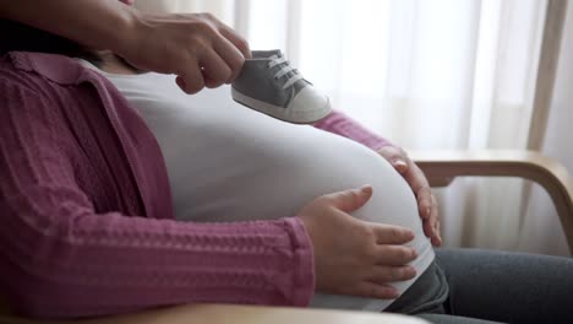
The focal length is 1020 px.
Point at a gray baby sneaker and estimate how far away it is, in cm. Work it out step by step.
Location: (278, 90)
Edges: (241, 70), (327, 114)
Size in pixels = √((327 - 241)² + (114 - 70)²) = 97 px
Real size ≈ 10.5 cm
Distance from the camera = focal length · real size / size in pixels = 1020 · 10.5 / 97 = 110.4 cm
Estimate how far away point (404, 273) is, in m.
1.130
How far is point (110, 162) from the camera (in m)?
1.073
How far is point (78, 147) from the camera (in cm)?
105.4
